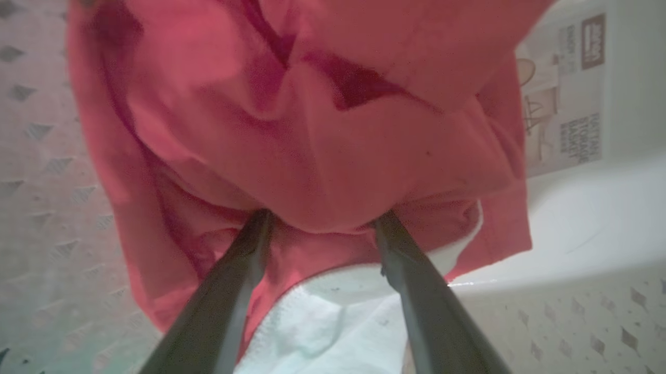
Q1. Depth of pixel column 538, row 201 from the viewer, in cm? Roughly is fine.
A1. ~11 cm

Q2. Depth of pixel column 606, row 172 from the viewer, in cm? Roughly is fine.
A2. ~10 cm

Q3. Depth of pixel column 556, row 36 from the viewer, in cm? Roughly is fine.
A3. ~8 cm

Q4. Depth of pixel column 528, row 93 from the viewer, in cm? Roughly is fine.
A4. ~9 cm

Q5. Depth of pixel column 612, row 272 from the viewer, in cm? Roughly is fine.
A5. ~12 cm

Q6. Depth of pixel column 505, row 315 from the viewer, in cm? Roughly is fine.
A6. ~15 cm

